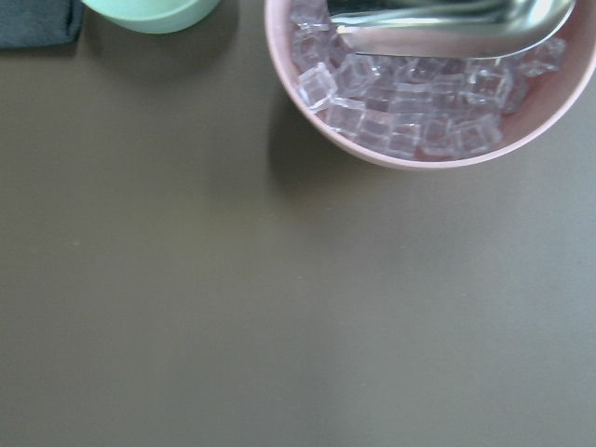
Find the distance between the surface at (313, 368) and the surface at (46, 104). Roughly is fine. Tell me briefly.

Roughly 31 cm in a straight line.

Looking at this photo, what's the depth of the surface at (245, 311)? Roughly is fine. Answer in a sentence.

Its depth is about 34 cm.

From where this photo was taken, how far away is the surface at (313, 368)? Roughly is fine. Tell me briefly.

33 cm or so.

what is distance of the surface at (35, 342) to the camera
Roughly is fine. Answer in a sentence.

It's about 35 cm away.

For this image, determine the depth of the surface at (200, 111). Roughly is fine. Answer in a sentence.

It's roughly 36 cm from the lens.

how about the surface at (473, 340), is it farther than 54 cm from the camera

No.

